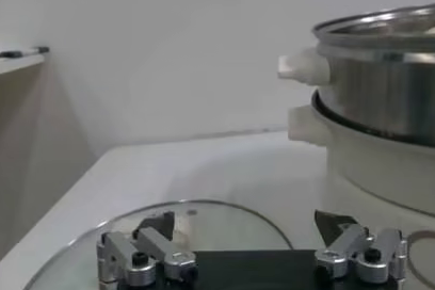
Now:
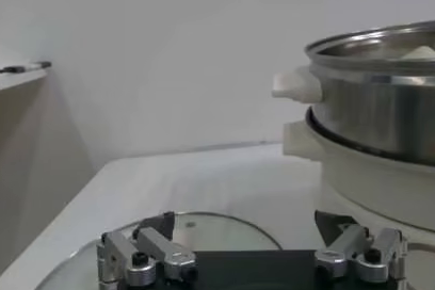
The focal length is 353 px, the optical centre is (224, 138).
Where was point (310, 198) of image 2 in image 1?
[316, 185]
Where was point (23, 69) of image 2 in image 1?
[20, 54]
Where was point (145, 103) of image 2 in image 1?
[145, 90]
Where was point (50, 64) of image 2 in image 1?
[48, 49]
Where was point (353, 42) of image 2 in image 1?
[362, 24]
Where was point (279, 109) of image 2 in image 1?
[284, 95]
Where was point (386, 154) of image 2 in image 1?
[398, 137]
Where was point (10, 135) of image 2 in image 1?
[8, 123]
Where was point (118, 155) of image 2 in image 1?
[118, 142]
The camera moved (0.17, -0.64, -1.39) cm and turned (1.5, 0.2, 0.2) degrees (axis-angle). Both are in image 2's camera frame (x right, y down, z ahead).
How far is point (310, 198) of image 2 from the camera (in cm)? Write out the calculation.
Same point in image 1: (316, 185)
Lens distortion: small
Without the rotation = (316, 185) rotated by (-1.5, -0.2, -0.2) degrees = (315, 194)
Parallax in x = 315 − 310 = 5 px, too small to triangulate
Estimated depth ≈ 50.6 cm
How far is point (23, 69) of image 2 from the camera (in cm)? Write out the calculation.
Same point in image 1: (20, 54)
Lens distortion: small
Without the rotation = (20, 54) rotated by (-1.5, -0.2, -0.2) degrees = (19, 64)
Parallax in y = 64 − 69 = -5 px, too small to triangulate
Estimated depth ≈ 66.9 cm
